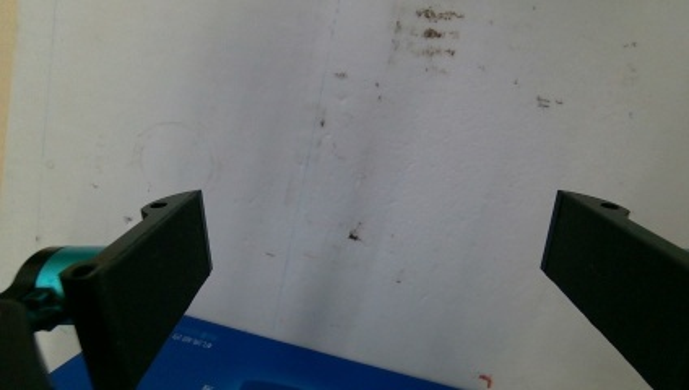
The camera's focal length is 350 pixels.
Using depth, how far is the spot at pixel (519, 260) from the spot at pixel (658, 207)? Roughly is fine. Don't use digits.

Nine centimetres.

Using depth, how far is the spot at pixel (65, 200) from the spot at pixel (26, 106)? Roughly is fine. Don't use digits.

Seven centimetres.

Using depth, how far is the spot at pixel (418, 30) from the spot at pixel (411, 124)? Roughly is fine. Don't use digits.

Six centimetres.

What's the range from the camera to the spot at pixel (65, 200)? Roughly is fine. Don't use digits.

Twenty-four centimetres.

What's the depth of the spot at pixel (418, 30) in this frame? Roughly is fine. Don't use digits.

Twenty-two centimetres.

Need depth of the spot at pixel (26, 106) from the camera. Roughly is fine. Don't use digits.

Twenty-three centimetres.

